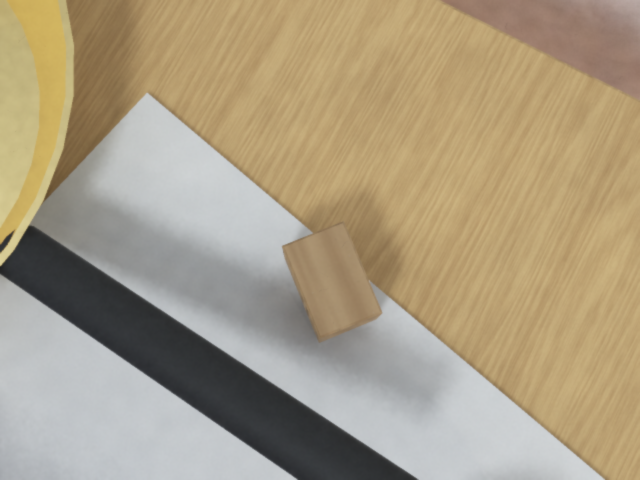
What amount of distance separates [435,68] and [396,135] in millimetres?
36

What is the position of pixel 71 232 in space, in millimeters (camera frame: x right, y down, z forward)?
(-105, -3, 339)

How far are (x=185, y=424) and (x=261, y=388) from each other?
0.070 metres

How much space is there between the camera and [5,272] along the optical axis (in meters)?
0.297

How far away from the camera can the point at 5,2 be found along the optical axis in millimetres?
355

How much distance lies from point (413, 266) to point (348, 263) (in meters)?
0.047

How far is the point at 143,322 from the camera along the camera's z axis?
28.0 cm

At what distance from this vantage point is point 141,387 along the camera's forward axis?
32.7cm

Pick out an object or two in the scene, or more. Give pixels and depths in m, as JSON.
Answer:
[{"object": "block", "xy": [331, 281], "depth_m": 0.302}]

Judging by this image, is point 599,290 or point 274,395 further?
point 599,290

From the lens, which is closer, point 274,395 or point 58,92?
point 274,395

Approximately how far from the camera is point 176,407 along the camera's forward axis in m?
0.326

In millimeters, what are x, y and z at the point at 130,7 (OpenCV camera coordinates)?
(-85, -105, 359)

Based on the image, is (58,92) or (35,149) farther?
(35,149)

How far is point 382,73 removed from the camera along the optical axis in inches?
13.97

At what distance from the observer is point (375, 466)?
25.7 cm

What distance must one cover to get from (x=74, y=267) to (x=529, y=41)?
422 mm

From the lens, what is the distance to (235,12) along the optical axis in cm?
35.9
